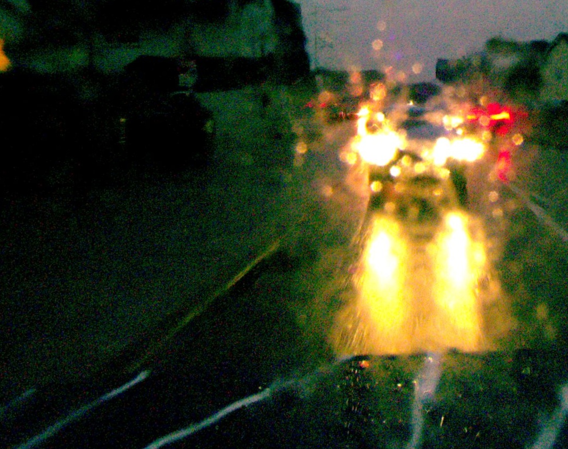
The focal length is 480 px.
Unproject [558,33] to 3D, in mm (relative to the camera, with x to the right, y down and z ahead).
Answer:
(30426, -20824, 46680)

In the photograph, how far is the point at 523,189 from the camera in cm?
848

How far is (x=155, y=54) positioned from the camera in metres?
26.2

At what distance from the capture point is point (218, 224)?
7576 mm

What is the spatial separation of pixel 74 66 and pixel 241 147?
501 inches

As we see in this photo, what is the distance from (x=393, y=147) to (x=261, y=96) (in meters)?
15.6

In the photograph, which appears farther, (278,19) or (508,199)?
(278,19)

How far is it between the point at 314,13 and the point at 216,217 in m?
28.9

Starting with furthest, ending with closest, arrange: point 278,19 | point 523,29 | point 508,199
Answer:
point 523,29 > point 278,19 > point 508,199

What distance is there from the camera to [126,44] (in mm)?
26457

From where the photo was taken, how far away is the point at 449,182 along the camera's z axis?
322 inches

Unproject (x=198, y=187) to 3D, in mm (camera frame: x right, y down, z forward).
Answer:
(-1576, -778, 10661)

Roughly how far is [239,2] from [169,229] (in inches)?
794

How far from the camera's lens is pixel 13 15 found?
1592cm

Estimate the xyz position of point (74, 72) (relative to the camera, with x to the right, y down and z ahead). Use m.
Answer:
(-9.93, -7.65, 27.08)

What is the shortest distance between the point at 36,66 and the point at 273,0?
13.6 meters

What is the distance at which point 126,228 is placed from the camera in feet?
24.5

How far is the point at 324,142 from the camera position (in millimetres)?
21678

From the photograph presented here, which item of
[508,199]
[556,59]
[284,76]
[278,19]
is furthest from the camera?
[556,59]

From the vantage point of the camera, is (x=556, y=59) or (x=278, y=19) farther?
(x=556, y=59)

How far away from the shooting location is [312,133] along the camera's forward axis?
906 inches

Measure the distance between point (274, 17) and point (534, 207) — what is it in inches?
1193

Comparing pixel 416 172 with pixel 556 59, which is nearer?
pixel 416 172
